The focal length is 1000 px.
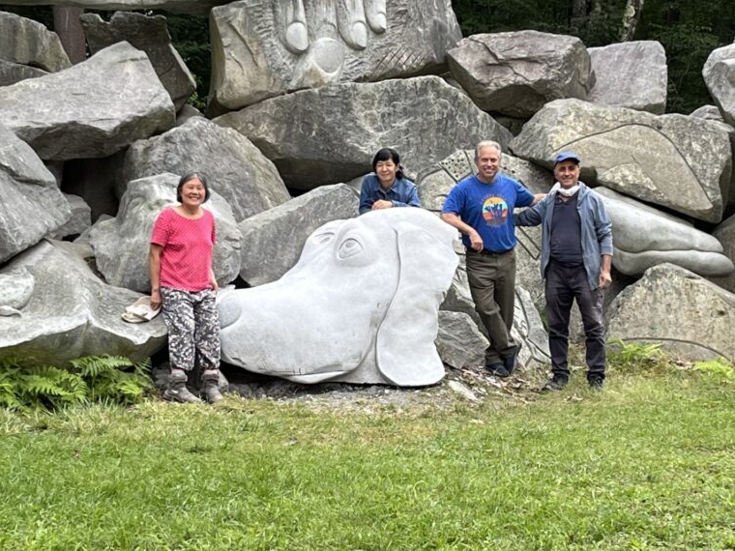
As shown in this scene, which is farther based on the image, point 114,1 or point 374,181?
point 114,1

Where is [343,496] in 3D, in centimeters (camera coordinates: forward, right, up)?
(436, -10, -95)

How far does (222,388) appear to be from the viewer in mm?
7132

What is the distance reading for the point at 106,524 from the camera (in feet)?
13.0

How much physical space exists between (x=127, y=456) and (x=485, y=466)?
180 cm

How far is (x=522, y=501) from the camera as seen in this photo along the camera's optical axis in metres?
4.23

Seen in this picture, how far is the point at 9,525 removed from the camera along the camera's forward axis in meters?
3.97

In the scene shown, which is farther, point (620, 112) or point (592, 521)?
point (620, 112)

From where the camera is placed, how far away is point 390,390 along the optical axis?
7233mm

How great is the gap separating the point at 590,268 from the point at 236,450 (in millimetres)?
3302

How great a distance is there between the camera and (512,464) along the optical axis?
4974mm

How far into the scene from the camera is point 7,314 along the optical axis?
6.76 metres

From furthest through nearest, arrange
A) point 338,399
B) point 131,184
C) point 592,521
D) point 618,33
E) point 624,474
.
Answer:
point 618,33, point 131,184, point 338,399, point 624,474, point 592,521

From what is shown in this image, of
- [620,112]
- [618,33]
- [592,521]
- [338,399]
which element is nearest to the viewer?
[592,521]

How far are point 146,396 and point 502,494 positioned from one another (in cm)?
327

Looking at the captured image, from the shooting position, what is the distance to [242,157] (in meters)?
9.42

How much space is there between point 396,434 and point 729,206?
6.15 metres

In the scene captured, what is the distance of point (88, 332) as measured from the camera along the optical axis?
6.66m

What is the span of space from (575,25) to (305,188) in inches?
356

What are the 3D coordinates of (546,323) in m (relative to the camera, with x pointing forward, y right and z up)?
(9.44, 1.69, -0.45)

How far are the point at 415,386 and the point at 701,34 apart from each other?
528 inches

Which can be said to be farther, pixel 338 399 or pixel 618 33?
pixel 618 33

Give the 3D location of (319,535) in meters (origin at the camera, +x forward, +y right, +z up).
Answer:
(3.86, -0.18, -0.99)
